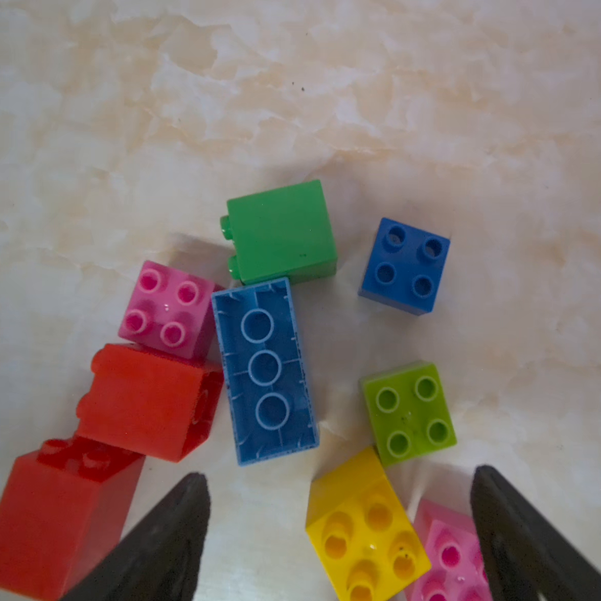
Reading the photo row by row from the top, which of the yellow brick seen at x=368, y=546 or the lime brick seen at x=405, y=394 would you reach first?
the lime brick
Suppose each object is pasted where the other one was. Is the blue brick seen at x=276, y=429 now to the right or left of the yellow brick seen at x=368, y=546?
right
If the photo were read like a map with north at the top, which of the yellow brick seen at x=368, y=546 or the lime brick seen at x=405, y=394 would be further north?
the lime brick
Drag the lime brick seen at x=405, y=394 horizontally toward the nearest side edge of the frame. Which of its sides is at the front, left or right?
right
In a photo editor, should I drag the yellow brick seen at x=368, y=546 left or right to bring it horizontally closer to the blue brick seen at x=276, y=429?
left
